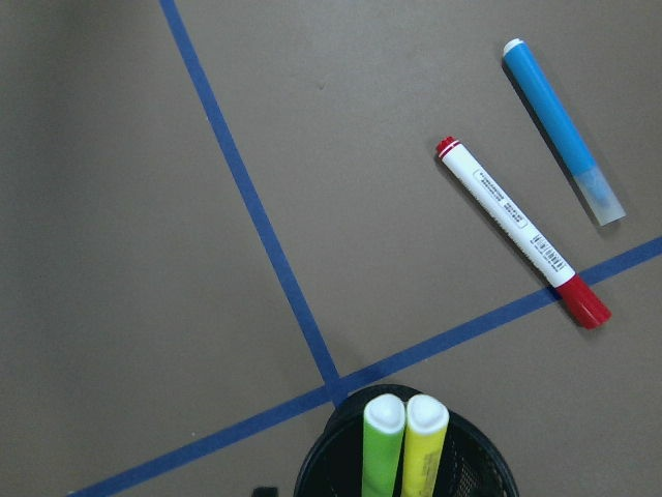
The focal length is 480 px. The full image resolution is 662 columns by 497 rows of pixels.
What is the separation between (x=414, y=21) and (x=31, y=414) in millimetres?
347

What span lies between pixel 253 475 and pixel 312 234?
14.5cm

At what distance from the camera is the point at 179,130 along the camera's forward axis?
314 mm

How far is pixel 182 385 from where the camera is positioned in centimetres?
28.5

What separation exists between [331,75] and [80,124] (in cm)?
17.1

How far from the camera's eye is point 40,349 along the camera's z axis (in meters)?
0.294

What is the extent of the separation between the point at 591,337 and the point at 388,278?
12.2 cm

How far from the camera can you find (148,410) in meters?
0.284

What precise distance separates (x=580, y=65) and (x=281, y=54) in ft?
0.639

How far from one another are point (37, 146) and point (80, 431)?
0.610 ft

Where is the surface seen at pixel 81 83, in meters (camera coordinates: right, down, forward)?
(-0.170, -0.111, 0.324)

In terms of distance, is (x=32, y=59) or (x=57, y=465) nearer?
(x=57, y=465)

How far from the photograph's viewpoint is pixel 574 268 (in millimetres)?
284

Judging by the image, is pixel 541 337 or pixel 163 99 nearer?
pixel 541 337

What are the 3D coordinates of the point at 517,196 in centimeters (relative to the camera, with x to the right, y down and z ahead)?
(11.5, -3.1, 29.4)

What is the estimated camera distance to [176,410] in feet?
0.928

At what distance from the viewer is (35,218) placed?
0.309m

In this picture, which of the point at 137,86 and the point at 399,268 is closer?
the point at 399,268

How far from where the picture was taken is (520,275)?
0.286 m

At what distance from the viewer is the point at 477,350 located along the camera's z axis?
11.01 inches

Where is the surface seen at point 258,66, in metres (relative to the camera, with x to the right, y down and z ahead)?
(-0.049, -0.120, 0.319)
